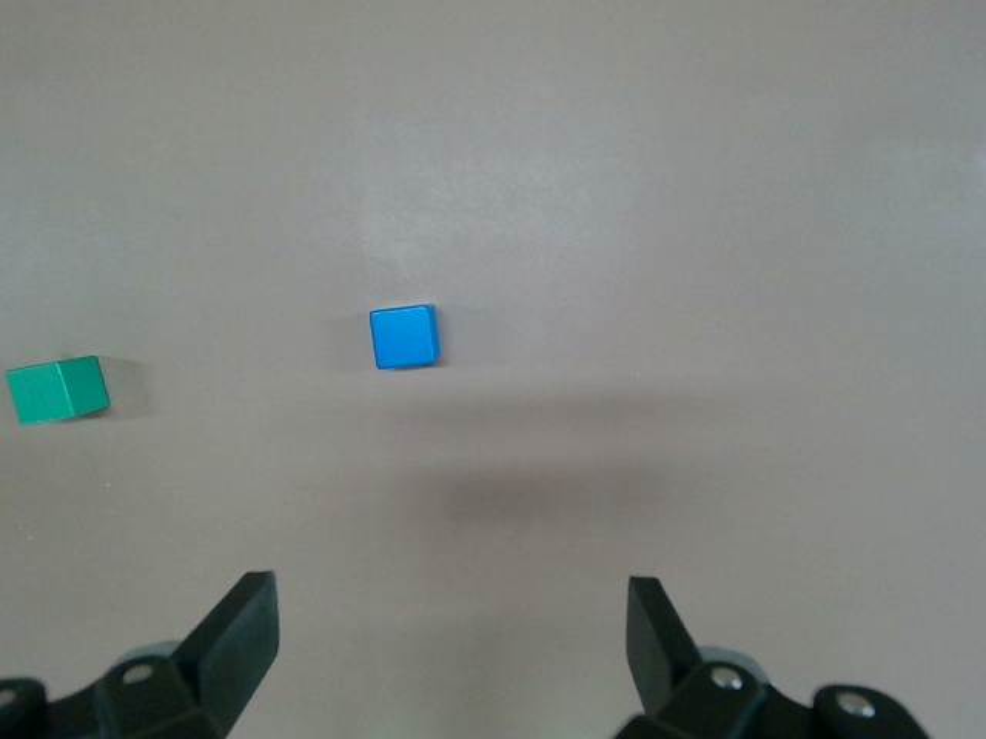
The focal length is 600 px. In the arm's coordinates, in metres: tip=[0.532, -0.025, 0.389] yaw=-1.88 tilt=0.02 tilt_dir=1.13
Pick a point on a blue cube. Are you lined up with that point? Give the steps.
Blue cube: at (405, 331)
Going straight down, the gripper lands at: (491, 388)
Offset right in the image ≈ -0.070 m
Offset up in the image ≈ 0.055 m
Image right, in the arm's axes = (cos(yaw), sin(yaw)) = (cos(-1.88), sin(-1.88)) = (-0.304, -0.953)
Image up, in the arm's axes = (-sin(yaw), cos(yaw)) = (0.953, -0.304)
Move = offset right × image right + offset up × image up = -0.070 × (-0.304, -0.953) + 0.055 × (0.953, -0.304) = (0.074, 0.050) m
New position = tip + move = (0.532, -0.025) + (0.074, 0.050) = (0.606, 0.025) m
Length of the move = √(0.074² + 0.050²) = 0.089 m
Lined up (within 0.02 m)? 0.089 ≥ 0.02, so no
